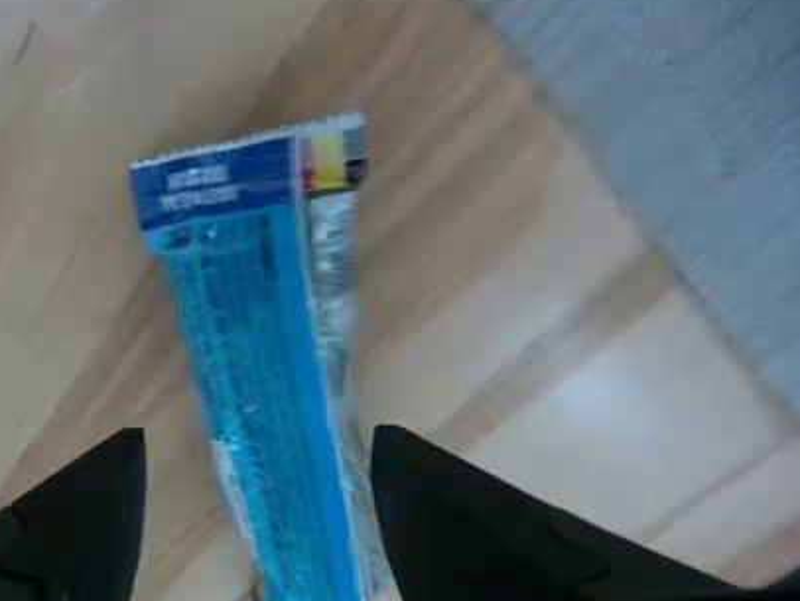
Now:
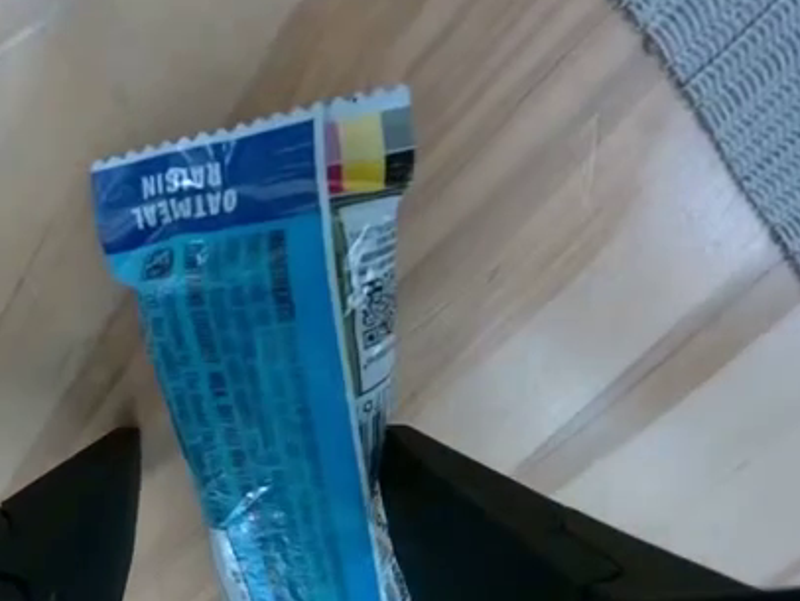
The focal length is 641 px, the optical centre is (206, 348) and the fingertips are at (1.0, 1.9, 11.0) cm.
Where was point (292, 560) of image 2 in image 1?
[276, 463]
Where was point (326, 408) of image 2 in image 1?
[299, 345]
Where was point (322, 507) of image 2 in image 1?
[297, 421]
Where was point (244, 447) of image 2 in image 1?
[240, 373]
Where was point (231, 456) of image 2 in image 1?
[230, 380]
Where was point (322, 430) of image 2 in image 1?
[296, 361]
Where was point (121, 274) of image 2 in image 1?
[152, 245]
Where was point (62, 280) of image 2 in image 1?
[107, 247]
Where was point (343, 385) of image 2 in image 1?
[311, 327]
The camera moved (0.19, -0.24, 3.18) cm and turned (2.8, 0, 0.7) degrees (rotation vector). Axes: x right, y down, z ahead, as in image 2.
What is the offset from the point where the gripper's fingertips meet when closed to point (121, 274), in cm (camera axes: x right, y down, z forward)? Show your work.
Match in image 1: (152, 245)
Lens distortion: small
Corrected for the turn = (152, 245) rotated by (-2.8, 0, -0.7) degrees = (151, 278)
Disparity in x = 151 − 121 = 30 px
Pixels from centre = 151 − 206 = -55 px
Depth = (focal length × move right − pixels from centre × move ahead) ÷ disparity = (641 × 0.19 − (-55) × 3.18) ÷ 30 = (121.79 − (-174.9)) ÷ 30 = 296.69 ÷ 30 = 9.9 cm
Right of the camera = (x − centre x) × depth ÷ focal length = (121 − 206) × 9.9 ÷ 641 = -1.3 cm
Down from the camera = (y − centre y) × depth ÷ focal length = (274 − 348) × 9.9 ÷ 641 = -1.1 cm
Offset = (right, down, depth) − fingertips = (-1.3, -1.1, 9.9) − (1.0, 1.9, 11.0) = (-2.3, -3.0, -1.1) cm
Between the fingers? no
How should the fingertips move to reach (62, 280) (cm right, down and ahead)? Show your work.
Match in image 1: (107, 247)
Lens distortion: small
Corrected for the turn = (107, 247) rotated by (-2.8, 0, -0.7) degrees = (107, 280)
Disparity in x = 107 − 62 = 45 px
Pixels from centre = 107 − 206 = -99 px
Depth = (focal length × move right − pixels from centre × move ahead) ÷ disparity = (641 × 0.19 − (-99) × 3.18) ÷ 45 = (121.79 − (-314.82)) ÷ 45 = 436.61 ÷ 45 = 9.7 cm
Right of the camera = (x − centre x) × depth ÷ focal length = (62 − 206) × 9.7 ÷ 641 = -2.2 cm
Down from the camera = (y − centre y) × depth ÷ focal length = (280 − 348) × 9.7 ÷ 641 = -1.0 cm
Offset = (right, down, depth) − fingertips = (-2.2, -1.0, 9.7) − (1.0, 1.9, 11.0) = (-3.2, -2.9, -1.3) cm
Between the fingers? no
